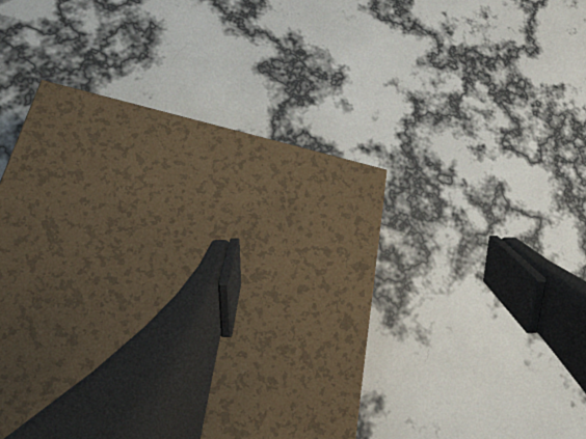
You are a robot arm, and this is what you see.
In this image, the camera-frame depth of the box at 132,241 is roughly 200 mm.
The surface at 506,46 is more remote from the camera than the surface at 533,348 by 62 mm.
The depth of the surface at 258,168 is 221 mm.
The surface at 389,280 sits 256 mm from the camera.
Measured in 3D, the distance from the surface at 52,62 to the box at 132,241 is 117 mm.
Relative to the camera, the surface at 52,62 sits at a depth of 254 mm.
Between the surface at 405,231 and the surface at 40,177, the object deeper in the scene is the surface at 405,231.
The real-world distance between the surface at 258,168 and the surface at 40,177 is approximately 87 mm.
